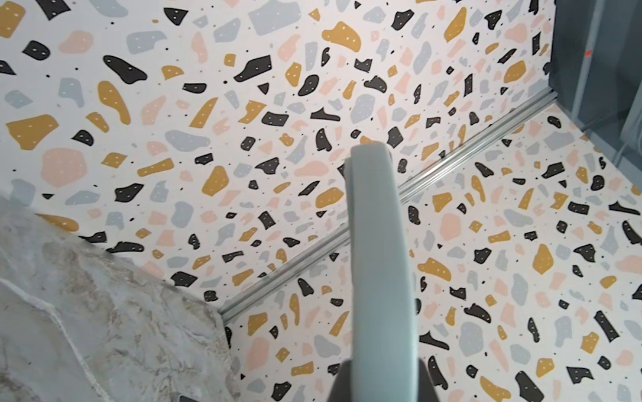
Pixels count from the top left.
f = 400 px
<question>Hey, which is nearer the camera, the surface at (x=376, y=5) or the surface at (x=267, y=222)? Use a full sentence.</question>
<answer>Of the two, the surface at (x=376, y=5) and the surface at (x=267, y=222), the one nearest the camera is the surface at (x=376, y=5).</answer>
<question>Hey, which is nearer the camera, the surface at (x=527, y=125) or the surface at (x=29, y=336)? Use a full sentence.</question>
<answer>Of the two, the surface at (x=527, y=125) and the surface at (x=29, y=336), the one nearest the camera is the surface at (x=29, y=336).</answer>
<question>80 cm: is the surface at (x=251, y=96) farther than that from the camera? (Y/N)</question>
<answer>N</answer>
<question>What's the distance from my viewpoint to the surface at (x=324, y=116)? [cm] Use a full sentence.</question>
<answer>From the look of it, the surface at (x=324, y=116) is 70.4 cm from the camera.</answer>
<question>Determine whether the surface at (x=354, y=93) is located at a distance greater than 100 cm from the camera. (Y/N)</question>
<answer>N</answer>
